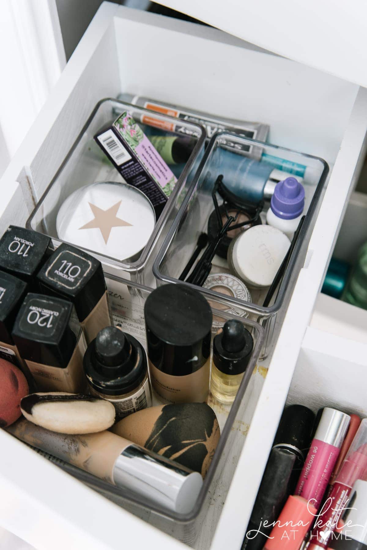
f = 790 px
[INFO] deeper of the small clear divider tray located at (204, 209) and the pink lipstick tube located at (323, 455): The small clear divider tray.
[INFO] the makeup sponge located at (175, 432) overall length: 6.1 centimeters.
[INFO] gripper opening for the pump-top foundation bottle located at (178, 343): 3.5 centimeters.
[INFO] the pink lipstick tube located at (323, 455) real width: 1.8 centimeters.
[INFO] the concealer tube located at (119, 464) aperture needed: 2.6 centimeters.
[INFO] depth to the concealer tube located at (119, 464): 43.2 centimeters.
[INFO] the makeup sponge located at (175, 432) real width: 3.3 centimeters.
